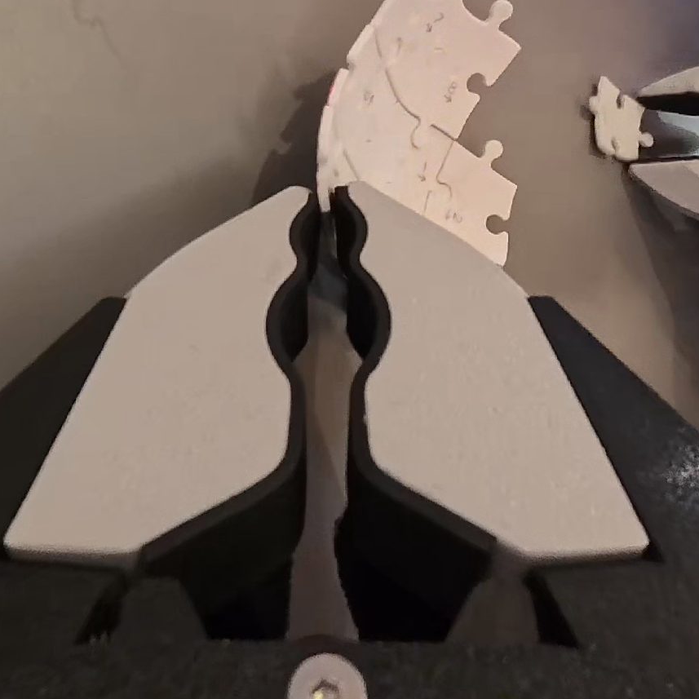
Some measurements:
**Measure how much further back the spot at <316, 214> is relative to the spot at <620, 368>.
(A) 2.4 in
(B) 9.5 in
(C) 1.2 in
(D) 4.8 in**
(C)

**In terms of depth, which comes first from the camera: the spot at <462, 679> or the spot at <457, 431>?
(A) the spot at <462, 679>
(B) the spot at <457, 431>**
(A)

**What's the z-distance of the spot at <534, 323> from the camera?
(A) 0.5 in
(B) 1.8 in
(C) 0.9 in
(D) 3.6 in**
(D)

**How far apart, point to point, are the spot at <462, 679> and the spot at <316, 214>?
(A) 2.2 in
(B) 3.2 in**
(B)

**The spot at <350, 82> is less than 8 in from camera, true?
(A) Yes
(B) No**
(A)

